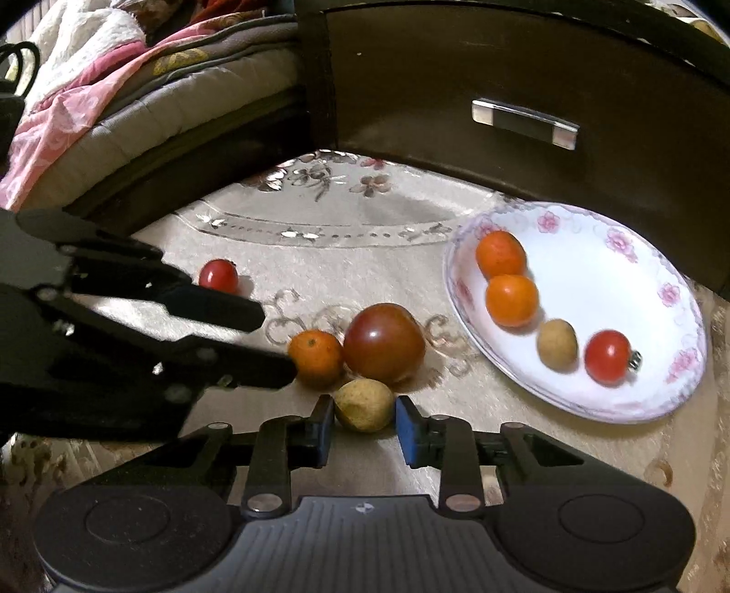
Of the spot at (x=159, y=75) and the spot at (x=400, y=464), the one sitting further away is the spot at (x=159, y=75).
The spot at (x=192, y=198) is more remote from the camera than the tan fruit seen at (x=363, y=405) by 19.0 cm.
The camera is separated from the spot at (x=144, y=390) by 8.3 cm.
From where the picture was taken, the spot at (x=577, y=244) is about 22.0 cm away.
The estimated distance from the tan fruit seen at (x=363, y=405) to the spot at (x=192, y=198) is 32.0 cm.
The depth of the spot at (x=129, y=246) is 12.9 cm.
